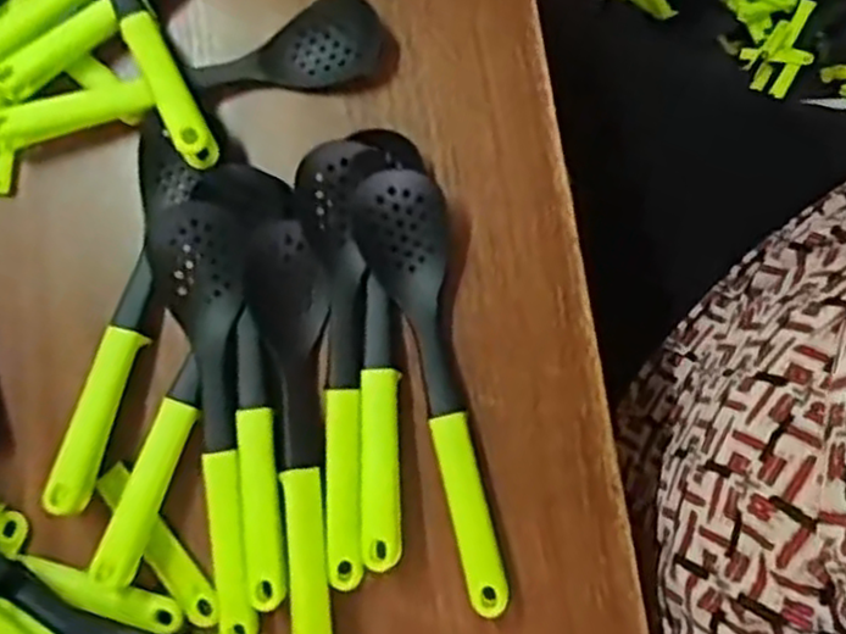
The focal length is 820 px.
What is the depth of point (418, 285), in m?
0.33
